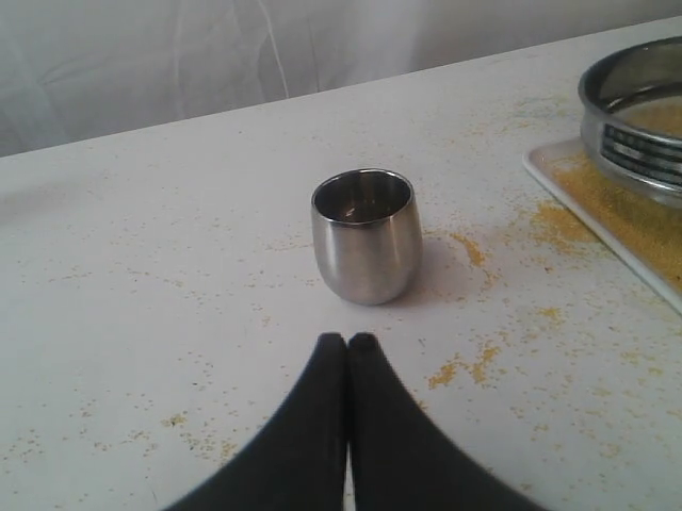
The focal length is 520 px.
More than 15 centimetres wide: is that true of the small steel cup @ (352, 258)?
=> no
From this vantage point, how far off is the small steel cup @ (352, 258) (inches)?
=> I'd estimate 12.5 inches.
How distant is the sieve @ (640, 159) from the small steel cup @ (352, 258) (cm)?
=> Roughly 19.0 centimetres in a straight line.
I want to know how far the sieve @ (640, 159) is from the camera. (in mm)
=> The sieve @ (640, 159) sits about 329 millimetres away.
